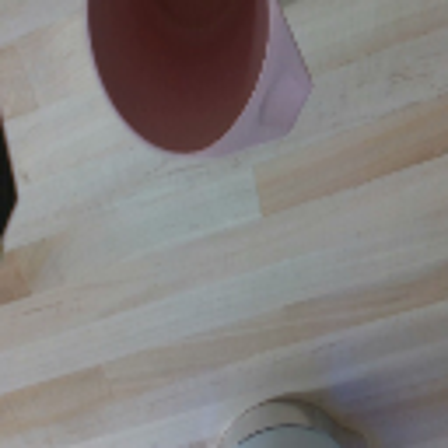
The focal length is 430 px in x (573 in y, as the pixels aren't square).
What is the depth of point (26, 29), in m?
0.272
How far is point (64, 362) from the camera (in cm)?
38.2
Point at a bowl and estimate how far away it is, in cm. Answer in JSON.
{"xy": [278, 425], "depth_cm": 37.8}
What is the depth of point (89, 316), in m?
0.362
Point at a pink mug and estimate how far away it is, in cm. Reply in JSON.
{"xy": [190, 71], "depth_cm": 24.6}
